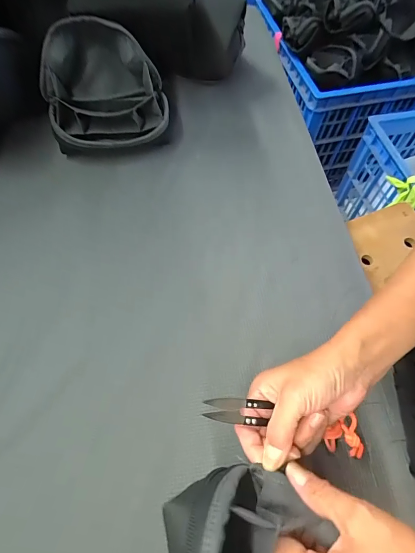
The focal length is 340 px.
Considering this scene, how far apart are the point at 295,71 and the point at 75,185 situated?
3.406 ft

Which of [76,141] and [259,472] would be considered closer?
[259,472]

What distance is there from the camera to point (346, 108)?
1.121 metres

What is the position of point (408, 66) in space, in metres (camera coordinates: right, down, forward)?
(0.621, -0.649, 1.047)

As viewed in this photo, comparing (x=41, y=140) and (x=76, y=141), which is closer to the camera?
(x=76, y=141)

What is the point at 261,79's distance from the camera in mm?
607

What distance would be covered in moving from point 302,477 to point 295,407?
0.046m

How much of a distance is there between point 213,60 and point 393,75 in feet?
2.526

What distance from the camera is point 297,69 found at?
1.176 metres

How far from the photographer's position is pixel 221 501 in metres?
0.201

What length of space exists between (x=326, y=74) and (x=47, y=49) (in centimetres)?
88.2

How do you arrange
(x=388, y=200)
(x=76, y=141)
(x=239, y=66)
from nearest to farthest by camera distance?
(x=76, y=141) → (x=239, y=66) → (x=388, y=200)

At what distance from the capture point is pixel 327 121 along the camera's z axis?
1171mm

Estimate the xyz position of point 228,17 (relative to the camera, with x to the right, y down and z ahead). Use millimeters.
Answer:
(36, -443, 580)

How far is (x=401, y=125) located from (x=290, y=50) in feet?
1.521

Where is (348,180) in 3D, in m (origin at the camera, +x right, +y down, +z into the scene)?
(0.500, -0.342, 1.203)

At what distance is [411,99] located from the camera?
1144mm

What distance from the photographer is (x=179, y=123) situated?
547mm

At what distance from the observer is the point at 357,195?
1203 mm

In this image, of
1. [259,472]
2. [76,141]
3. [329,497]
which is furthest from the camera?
[76,141]

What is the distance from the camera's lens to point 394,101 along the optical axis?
1134mm

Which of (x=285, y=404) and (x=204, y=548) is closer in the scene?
(x=204, y=548)
